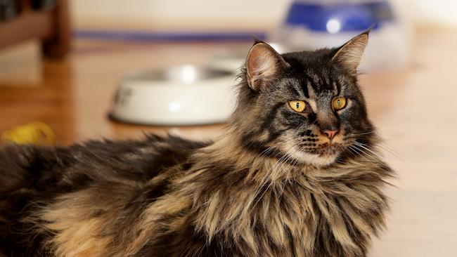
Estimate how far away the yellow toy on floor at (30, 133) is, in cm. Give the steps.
Edges: (0, 135), (55, 137)
True span ≈ 7.2 cm
Apparent span = √((55 - 0)² + (137 - 135)²) = 55 px
Focal length ≈ 1320 px
Distance from the camera = focal length × true span / apparent span = 1320 × 7.2 / 55 = 172.8 cm
